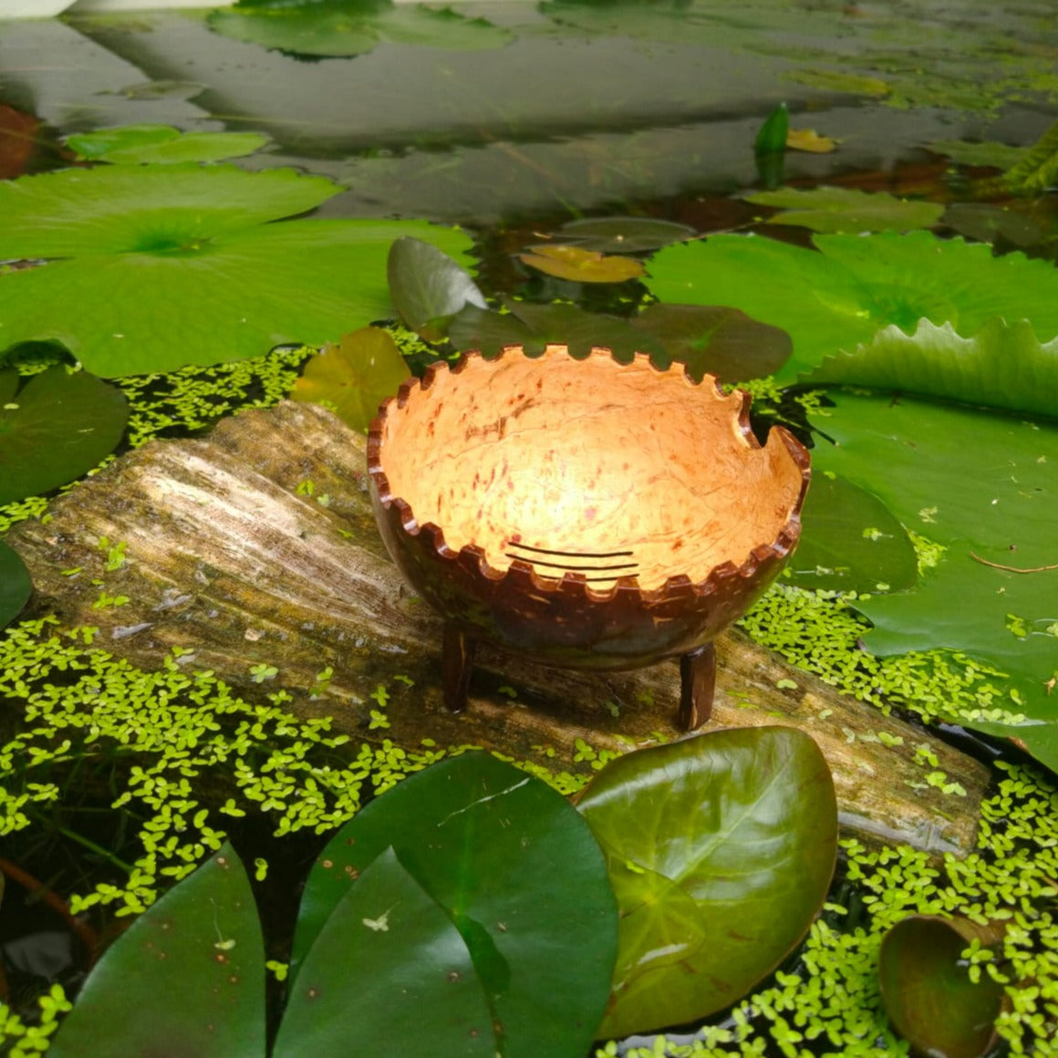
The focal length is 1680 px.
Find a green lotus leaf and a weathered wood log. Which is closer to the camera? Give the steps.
Green lotus leaf: at (711, 866), depth ≈ 40.7 cm
Weathered wood log: at (351, 609), depth ≈ 49.4 cm
Comparison: 40.7 < 49.4
Closer to the camera: green lotus leaf
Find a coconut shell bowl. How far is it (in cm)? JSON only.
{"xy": [583, 510], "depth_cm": 51.5}
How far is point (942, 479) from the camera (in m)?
0.56
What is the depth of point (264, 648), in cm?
48.1
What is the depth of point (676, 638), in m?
0.43
